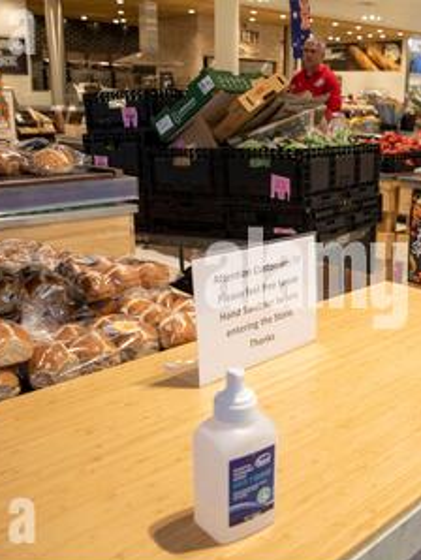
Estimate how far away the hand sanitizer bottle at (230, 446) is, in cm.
80.1
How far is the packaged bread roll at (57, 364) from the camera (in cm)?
138.2
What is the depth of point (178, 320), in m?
1.529
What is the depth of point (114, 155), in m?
3.357
